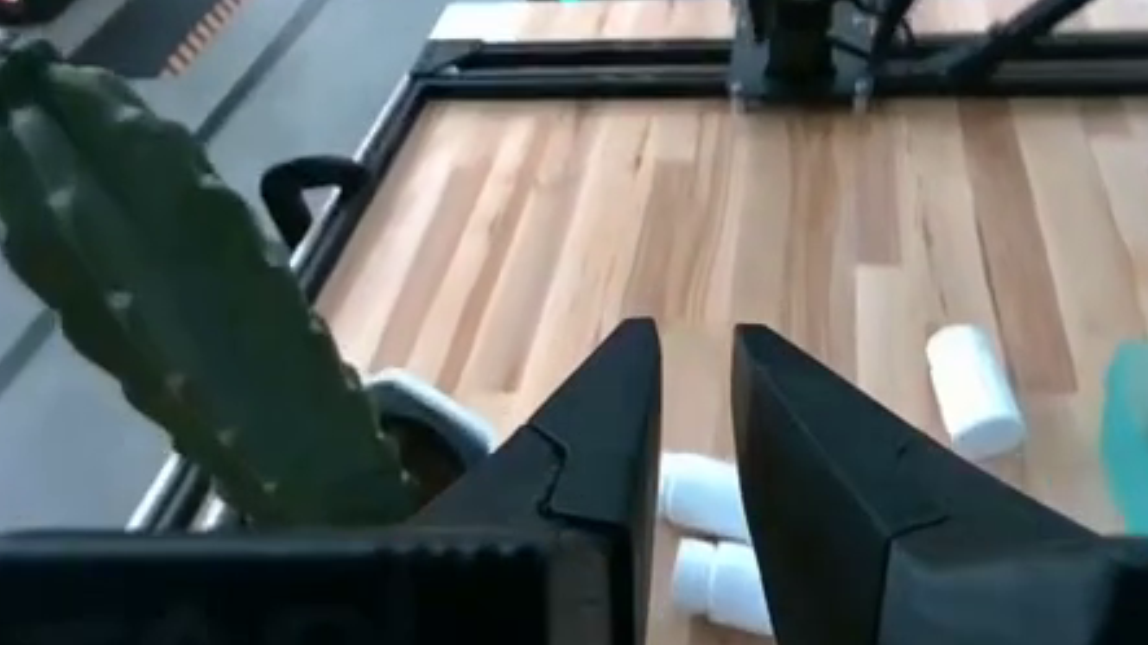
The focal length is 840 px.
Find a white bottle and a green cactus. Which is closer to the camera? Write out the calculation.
White bottle: at (716, 568), depth ~ 42.6 cm
Green cactus: at (141, 252), depth ~ 24.4 cm
Comparison: 24.4 < 42.6
Answer: green cactus
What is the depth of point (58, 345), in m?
1.91
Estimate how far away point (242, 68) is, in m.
2.71
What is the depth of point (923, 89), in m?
0.73
